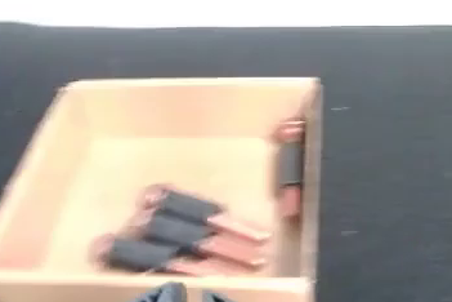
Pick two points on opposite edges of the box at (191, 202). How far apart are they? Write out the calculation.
Actual size ≈ 16.6 cm
Opposite edges: (2, 195), (317, 208)
Size in pixels = √((317 - 2)² + (208 - 195)²) = 315 px
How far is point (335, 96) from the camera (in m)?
0.405
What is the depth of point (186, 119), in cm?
37.5
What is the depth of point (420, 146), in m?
0.358
